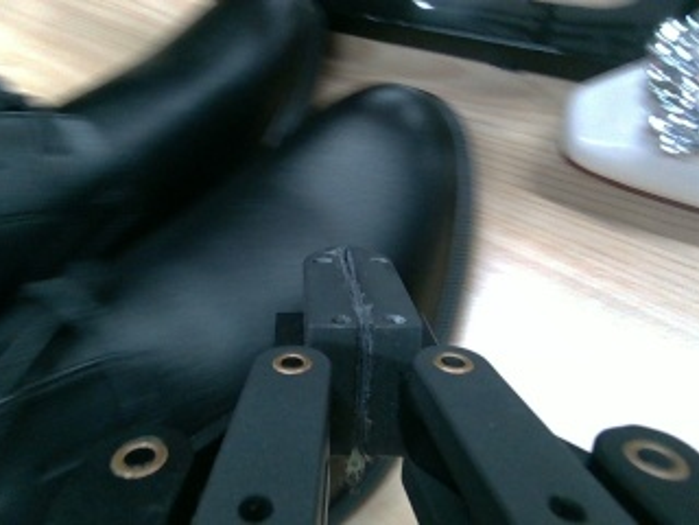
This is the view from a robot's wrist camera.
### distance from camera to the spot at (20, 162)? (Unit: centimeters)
The camera depth at the spot at (20, 162) is 14 cm.

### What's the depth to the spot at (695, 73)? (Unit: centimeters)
The camera sees the spot at (695, 73) at a depth of 15 cm.

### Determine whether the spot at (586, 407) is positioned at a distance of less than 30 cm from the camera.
yes

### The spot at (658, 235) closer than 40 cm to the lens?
yes

